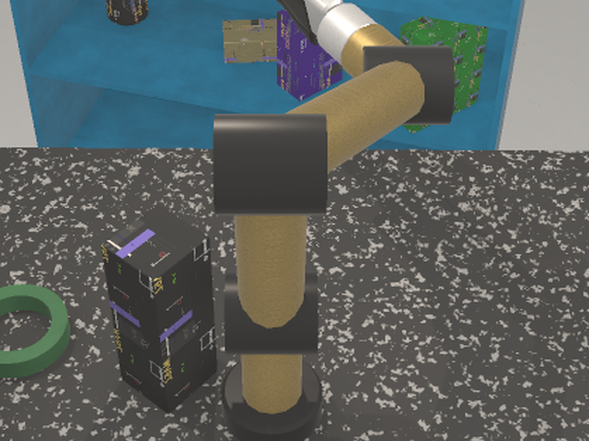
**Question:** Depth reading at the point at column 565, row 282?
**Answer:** 1.28 metres

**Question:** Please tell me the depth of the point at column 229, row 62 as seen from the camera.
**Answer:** 2.18 metres

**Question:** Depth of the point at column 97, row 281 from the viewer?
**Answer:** 1.28 metres

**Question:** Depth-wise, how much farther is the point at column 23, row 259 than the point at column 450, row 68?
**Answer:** 0.23 metres

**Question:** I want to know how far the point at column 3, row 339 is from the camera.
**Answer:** 1.22 metres

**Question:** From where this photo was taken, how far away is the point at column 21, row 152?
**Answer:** 1.43 metres

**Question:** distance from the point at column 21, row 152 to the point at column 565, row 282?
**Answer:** 0.69 metres

